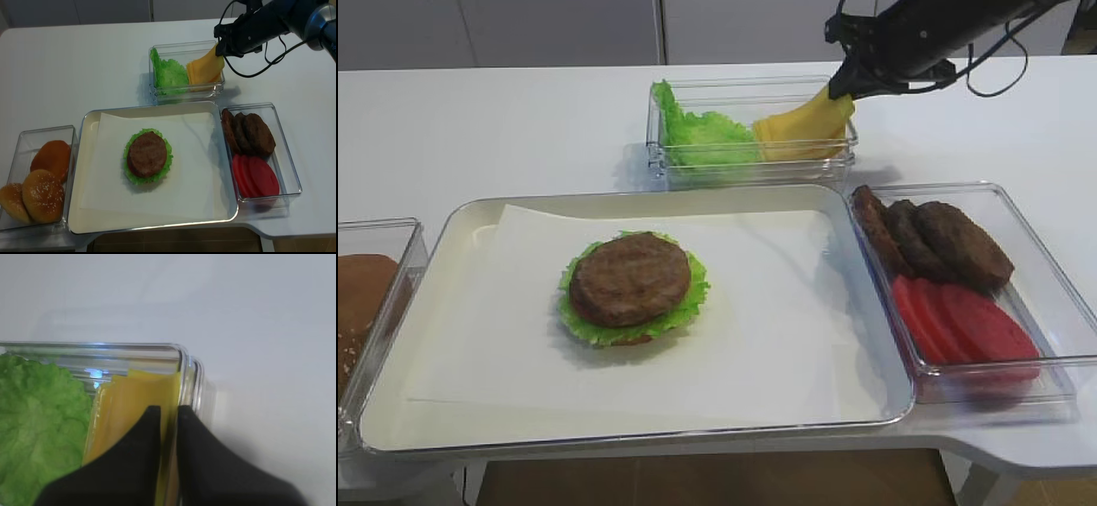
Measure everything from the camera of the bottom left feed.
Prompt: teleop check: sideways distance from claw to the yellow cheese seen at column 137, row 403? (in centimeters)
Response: Left: 2.0 centimetres.

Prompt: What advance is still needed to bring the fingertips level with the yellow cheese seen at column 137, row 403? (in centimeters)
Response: 4.6 centimetres.

